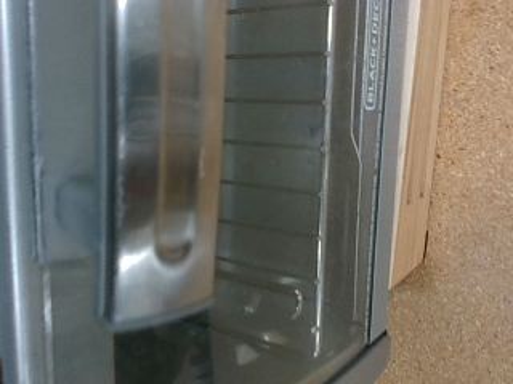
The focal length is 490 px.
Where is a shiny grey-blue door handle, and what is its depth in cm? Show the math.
Position in the image: (161, 164)
Edges: (101, 161), (218, 166)
Span in the image = sqrt((218 - 101)^2 + (166 - 161)^2) = 117 px
Physical span: about 2.0 cm
Depth = focal length * physical span / span in the image = 490 * 2.0 / 117 = 8.4 cm
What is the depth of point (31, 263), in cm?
11.7
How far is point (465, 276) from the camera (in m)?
0.299
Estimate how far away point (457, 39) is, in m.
0.286
